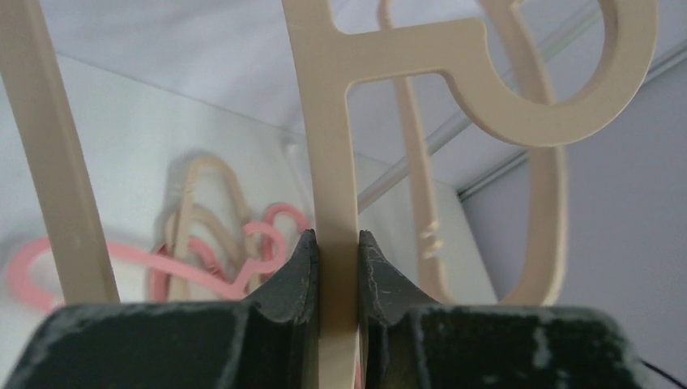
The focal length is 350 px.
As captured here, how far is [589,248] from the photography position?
2.514 feet

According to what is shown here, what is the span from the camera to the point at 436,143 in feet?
1.481

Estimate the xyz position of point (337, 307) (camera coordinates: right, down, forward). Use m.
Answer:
(-0.003, 0.038, 0.119)

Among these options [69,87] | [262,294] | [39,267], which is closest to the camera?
[262,294]

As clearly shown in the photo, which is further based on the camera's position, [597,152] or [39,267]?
[597,152]

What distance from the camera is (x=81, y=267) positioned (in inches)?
4.81

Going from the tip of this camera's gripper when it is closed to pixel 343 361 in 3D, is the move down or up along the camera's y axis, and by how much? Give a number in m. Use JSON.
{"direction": "down", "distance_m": 0.039}

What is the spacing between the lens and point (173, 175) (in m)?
0.524

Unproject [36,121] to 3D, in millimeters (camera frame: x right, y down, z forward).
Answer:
(-105, -25, 117)

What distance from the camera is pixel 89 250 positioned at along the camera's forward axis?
0.122 metres

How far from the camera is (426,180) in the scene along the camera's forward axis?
0.290 metres

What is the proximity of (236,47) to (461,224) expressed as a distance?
2.308ft

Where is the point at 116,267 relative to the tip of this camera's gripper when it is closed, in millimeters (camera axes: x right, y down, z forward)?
(-274, 69, 266)

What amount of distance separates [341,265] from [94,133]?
0.520 meters

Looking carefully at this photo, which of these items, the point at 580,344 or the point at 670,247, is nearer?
the point at 580,344

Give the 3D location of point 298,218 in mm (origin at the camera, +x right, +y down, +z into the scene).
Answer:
(-82, 40, 615)

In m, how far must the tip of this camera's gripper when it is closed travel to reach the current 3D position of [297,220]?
0.471

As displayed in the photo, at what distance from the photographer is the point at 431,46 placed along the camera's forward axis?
11.5 cm

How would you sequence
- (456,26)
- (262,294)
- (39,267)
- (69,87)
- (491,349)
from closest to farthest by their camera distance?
(491,349) → (262,294) → (456,26) → (39,267) → (69,87)

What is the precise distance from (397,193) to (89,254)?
75.4 cm

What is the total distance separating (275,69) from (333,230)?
1.774 ft

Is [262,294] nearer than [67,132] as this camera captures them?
Yes

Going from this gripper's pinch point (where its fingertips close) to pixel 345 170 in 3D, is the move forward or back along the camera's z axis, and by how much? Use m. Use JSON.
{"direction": "back", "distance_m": 0.033}

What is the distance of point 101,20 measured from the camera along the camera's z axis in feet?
1.587

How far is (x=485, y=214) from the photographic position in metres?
0.983

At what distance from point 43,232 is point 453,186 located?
921 millimetres

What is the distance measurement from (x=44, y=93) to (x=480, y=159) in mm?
936
